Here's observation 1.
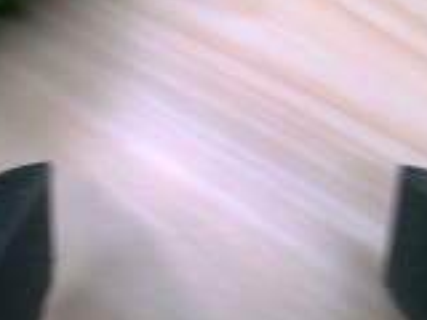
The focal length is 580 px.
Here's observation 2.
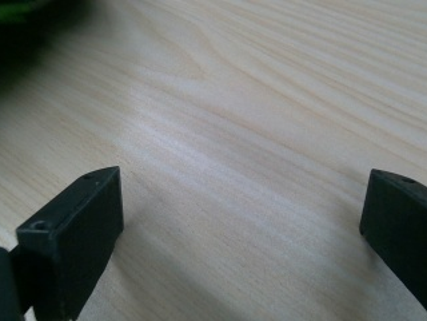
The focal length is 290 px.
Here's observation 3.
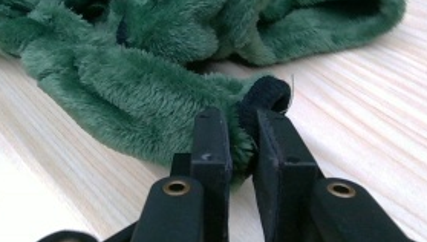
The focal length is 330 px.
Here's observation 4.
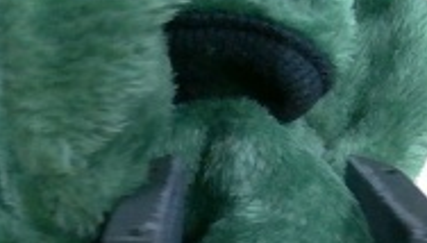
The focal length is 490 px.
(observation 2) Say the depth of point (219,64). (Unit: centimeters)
14.0 centimetres

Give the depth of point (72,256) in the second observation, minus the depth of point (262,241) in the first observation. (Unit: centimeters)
-5.7 centimetres

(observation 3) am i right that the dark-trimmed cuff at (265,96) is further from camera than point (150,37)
no

